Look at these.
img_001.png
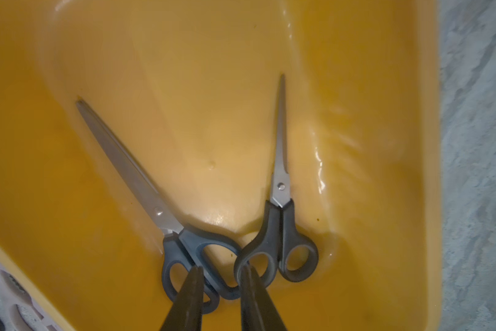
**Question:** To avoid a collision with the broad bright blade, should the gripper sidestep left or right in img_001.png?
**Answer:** Right.

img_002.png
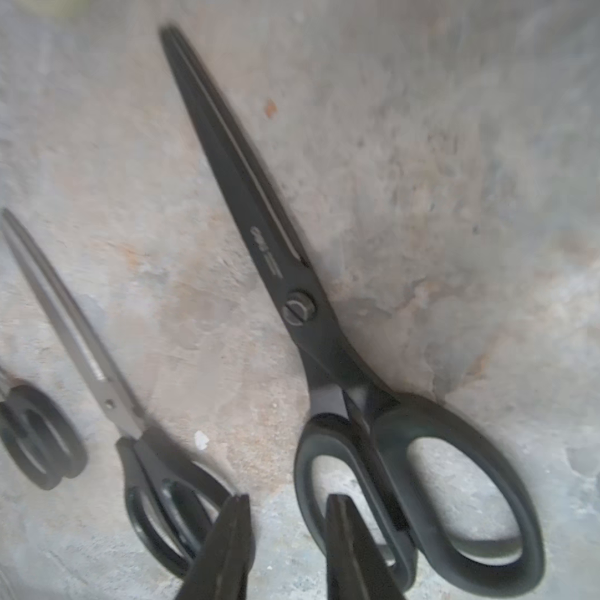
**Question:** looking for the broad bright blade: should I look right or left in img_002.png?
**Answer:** Left.

